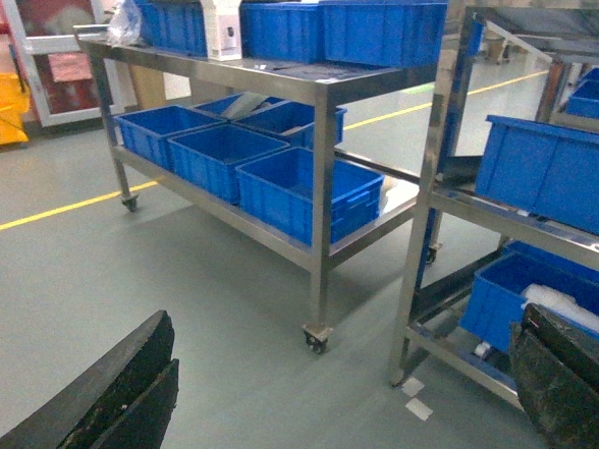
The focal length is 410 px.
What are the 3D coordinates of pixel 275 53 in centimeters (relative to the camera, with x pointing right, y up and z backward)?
(-8.3, 59.3, -143.6)

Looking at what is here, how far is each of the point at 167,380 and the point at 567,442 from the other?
0.085 m

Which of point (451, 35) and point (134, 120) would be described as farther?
point (134, 120)

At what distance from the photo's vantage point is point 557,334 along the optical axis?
0.277 feet

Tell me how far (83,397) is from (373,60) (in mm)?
1262

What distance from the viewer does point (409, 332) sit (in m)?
1.118

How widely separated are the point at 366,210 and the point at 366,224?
56mm

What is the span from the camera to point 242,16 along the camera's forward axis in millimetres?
1481

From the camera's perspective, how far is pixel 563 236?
2.461ft

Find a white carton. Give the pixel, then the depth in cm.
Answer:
[220,24], 135.8 cm

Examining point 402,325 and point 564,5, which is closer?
point 564,5

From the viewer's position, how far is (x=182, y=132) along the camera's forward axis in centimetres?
178.6

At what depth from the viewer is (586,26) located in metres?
0.757

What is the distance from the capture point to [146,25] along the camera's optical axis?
5.698 ft

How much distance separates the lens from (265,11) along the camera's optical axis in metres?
1.393

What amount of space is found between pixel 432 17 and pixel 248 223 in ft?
2.742

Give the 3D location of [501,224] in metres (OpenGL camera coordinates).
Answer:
(0.410, 0.000, -0.822)

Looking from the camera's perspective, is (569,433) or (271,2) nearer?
(569,433)
